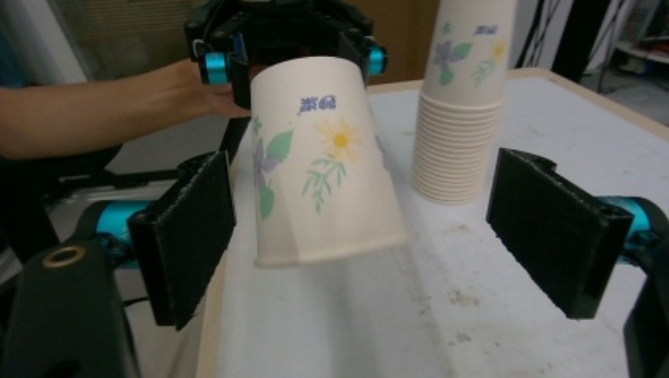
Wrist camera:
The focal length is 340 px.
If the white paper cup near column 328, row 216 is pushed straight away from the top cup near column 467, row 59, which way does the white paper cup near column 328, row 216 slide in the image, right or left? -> left
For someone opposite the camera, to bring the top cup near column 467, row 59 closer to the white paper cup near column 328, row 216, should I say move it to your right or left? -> right
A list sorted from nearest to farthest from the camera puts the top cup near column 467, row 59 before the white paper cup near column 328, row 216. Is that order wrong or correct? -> wrong
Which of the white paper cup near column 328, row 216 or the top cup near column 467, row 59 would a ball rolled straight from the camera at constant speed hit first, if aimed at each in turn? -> the white paper cup
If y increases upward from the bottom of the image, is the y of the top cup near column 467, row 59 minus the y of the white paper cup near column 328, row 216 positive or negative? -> positive
